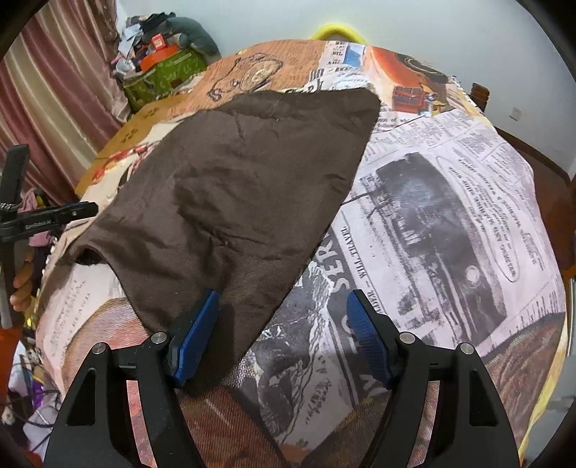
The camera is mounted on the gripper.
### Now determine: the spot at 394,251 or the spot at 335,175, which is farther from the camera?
the spot at 335,175

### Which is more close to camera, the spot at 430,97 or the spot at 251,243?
the spot at 251,243

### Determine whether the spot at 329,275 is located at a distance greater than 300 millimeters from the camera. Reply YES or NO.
NO

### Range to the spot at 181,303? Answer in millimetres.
about 123 millimeters

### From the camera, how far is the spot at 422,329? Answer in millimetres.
about 115 millimeters

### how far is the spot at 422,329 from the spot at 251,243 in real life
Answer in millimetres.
about 131 millimeters

